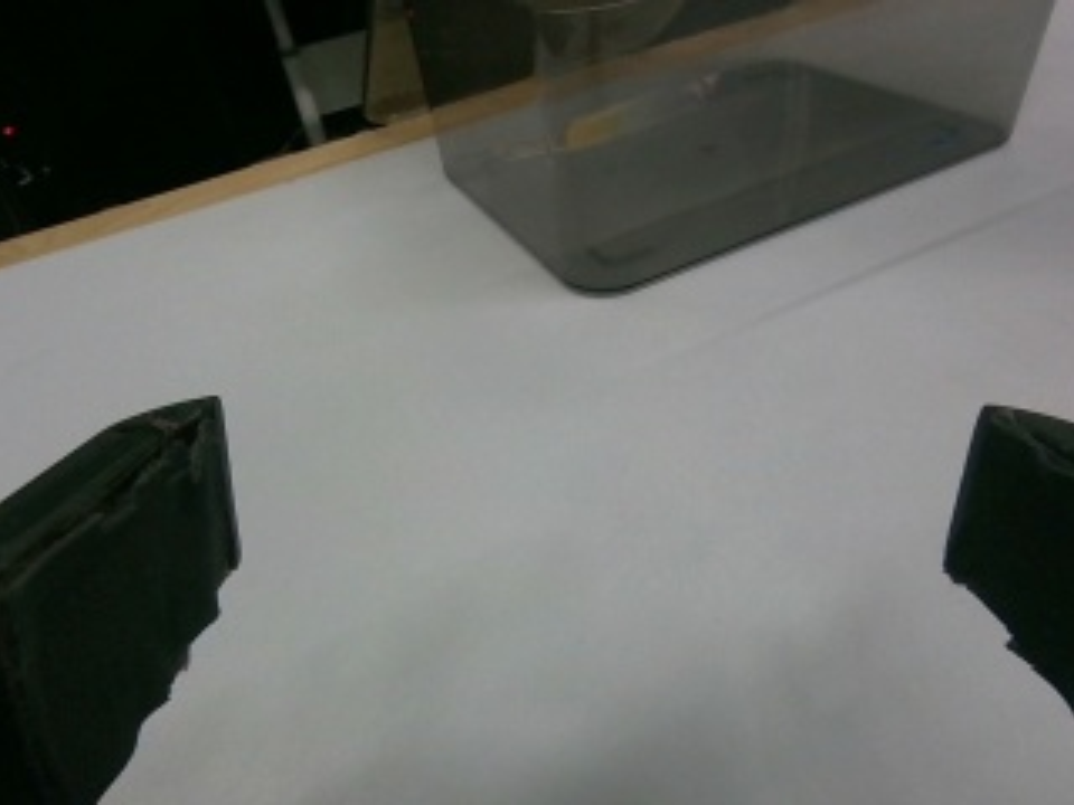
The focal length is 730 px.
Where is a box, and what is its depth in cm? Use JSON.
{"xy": [659, 125], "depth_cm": 23.7}
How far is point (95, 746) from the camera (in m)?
0.062
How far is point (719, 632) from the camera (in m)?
0.165
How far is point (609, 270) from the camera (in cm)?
26.6
